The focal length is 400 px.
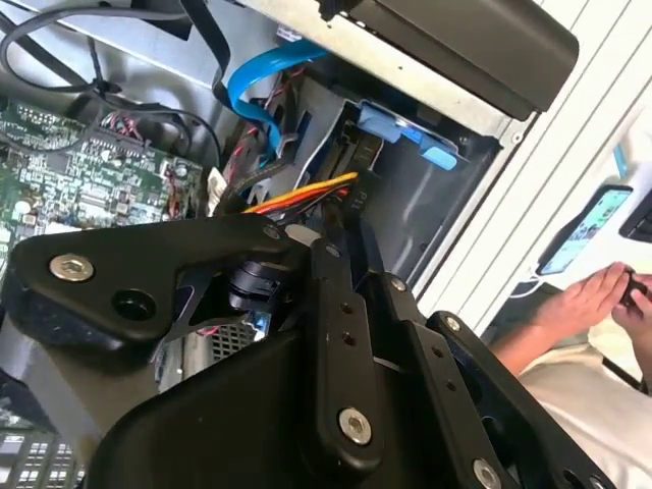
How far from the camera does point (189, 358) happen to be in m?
0.277

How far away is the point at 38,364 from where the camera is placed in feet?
0.208

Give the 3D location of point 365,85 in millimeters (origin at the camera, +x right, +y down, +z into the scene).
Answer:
(16, -63, 160)

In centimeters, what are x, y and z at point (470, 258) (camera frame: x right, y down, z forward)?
(15.8, 1.6, 43.9)

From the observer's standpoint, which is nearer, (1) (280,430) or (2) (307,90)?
(1) (280,430)

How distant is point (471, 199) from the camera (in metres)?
0.176

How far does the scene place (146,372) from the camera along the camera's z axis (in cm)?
6.7

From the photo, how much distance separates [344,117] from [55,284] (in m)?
0.122

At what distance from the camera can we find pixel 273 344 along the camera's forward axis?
83 millimetres

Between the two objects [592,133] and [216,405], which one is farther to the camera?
[592,133]

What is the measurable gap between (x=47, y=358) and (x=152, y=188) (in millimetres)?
241

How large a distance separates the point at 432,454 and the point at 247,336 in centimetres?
22.4

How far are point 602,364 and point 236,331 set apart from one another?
90.7 cm

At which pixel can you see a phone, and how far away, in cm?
[588,230], 59.4 cm

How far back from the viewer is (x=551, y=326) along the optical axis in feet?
2.399

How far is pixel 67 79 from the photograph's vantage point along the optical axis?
231 mm

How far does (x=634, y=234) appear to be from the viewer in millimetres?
639

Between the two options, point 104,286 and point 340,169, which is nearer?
point 104,286
